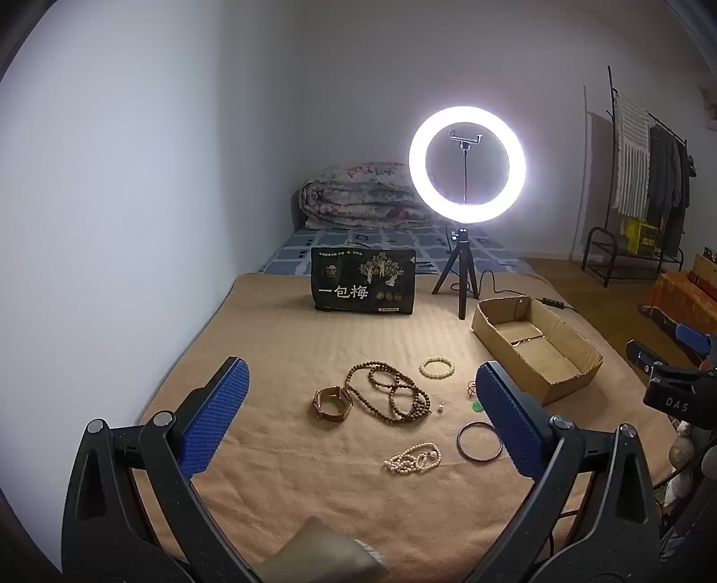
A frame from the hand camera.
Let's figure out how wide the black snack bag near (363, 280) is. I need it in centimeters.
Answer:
Just about 15 cm.
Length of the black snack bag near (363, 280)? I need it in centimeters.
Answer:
It's about 24 cm long.
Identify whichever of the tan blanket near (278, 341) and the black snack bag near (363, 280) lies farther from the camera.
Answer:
It would be the black snack bag.
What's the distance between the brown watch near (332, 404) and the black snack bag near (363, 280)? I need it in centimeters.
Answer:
Somewhere around 30 cm.
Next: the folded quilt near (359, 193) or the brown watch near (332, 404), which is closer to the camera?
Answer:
The brown watch is closer.
